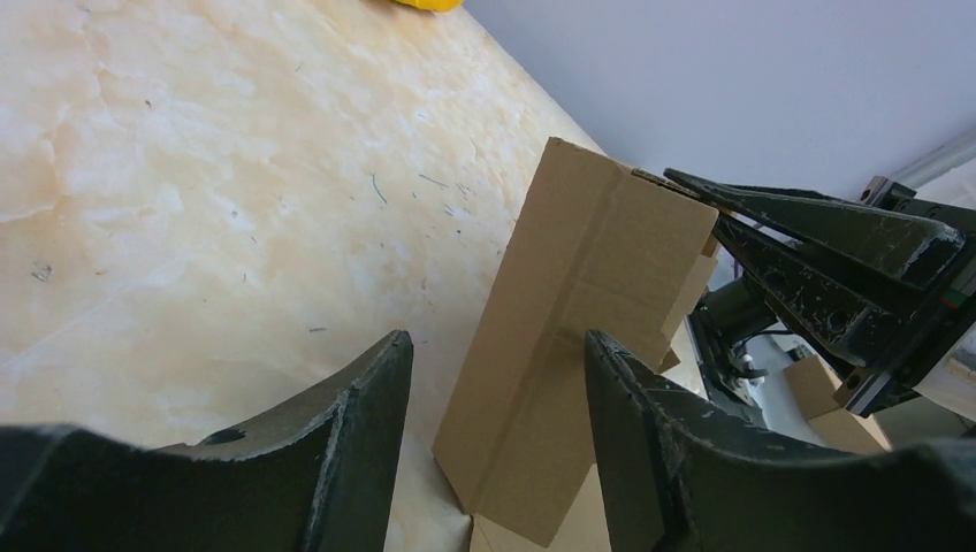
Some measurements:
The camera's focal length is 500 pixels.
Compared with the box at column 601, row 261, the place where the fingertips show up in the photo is lower.
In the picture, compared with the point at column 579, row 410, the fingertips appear higher.
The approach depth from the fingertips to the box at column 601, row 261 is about 0.012 metres.
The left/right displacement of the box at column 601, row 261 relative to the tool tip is 0.030 metres right.
